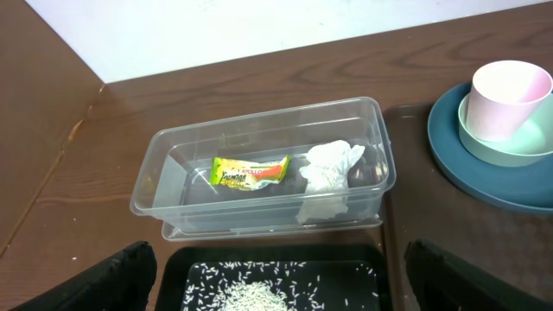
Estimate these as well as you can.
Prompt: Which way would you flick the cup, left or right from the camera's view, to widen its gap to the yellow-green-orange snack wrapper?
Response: right

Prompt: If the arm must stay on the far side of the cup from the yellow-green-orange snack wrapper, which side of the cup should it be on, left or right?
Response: right

